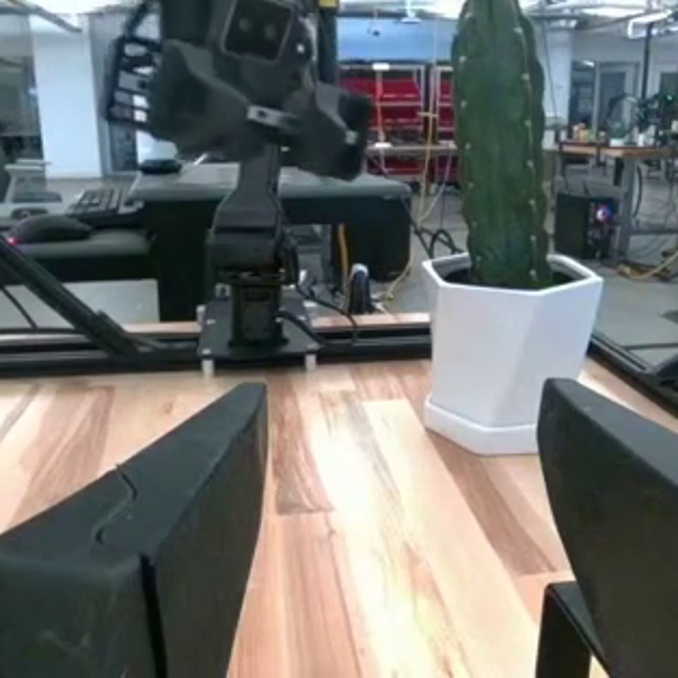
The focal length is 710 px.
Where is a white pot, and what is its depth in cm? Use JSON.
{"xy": [512, 333], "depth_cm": 56.2}
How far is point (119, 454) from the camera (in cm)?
59.4
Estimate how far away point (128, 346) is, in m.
0.80
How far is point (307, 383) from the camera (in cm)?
74.5
